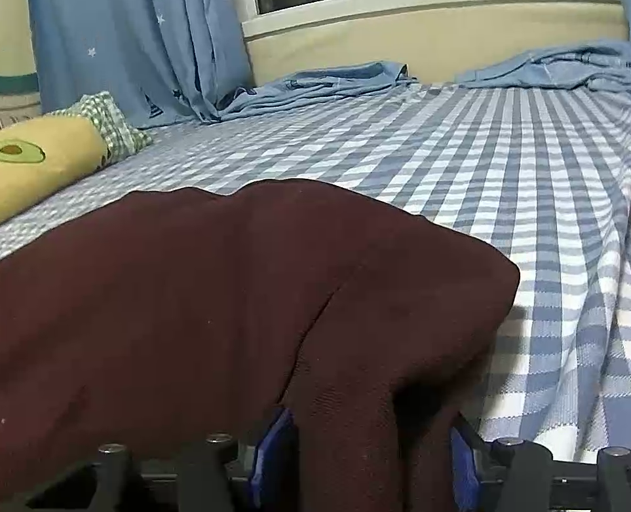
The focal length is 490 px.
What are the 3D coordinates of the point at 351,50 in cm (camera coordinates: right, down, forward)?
(9.5, -61.2, 136.3)

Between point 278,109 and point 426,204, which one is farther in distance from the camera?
point 278,109

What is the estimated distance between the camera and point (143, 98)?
1629 mm

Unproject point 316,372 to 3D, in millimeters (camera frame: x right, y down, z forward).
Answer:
(0, 37, 152)

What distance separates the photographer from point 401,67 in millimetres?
1290

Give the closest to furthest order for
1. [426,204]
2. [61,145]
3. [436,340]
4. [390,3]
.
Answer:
[436,340], [426,204], [61,145], [390,3]

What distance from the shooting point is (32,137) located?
92.1 centimetres

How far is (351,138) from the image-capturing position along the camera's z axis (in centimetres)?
70.0

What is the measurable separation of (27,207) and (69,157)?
6.26 inches

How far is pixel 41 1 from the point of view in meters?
1.526

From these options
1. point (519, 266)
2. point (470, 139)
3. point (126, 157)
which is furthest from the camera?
point (126, 157)

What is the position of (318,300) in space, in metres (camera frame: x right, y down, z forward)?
(0.001, 0.016, 0.178)

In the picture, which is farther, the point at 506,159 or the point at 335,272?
the point at 506,159

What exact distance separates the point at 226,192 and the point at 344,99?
0.783 meters

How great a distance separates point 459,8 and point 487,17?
8.1 cm

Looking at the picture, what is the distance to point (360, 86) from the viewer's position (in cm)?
126.1

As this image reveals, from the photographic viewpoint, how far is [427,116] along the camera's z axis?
30.76 inches

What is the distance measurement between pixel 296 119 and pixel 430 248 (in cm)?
92.5

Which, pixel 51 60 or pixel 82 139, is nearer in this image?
pixel 82 139

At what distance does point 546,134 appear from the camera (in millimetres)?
556

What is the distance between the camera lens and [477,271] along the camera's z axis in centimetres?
17.0

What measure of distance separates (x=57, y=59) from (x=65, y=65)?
0.158 feet

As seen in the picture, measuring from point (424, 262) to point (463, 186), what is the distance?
0.256 m
